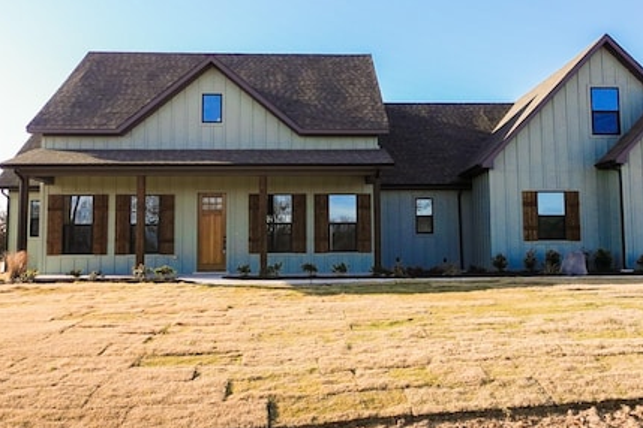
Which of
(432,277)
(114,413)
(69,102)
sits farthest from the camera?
(69,102)

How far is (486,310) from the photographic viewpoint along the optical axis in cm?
941

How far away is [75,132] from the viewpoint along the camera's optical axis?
664 inches

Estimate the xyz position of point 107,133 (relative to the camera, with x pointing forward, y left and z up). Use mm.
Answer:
(16836, 6244, 2349)

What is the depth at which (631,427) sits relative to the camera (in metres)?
5.10

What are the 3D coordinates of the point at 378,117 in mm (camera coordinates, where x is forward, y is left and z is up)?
(17341, -1756, 2974)

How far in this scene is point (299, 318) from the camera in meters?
9.02

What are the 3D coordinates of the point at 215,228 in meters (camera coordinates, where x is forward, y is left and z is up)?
(16.70, 3.08, -0.41)

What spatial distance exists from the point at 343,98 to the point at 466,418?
46.5 feet

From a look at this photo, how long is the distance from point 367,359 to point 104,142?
12.9 metres

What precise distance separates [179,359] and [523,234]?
11.6 metres

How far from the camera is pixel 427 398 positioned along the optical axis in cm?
563

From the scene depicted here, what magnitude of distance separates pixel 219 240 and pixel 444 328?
385 inches

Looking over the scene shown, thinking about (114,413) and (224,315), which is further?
(224,315)

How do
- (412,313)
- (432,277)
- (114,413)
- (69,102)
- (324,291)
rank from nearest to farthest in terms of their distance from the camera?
(114,413)
(412,313)
(324,291)
(432,277)
(69,102)

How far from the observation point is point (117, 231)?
1653 centimetres

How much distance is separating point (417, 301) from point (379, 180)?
19.9 feet

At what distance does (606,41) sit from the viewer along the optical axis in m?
16.0

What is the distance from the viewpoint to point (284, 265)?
649 inches

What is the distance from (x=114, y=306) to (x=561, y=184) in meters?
12.2

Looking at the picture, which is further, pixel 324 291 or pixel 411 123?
pixel 411 123

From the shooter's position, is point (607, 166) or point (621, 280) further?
point (607, 166)

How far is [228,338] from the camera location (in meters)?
7.81
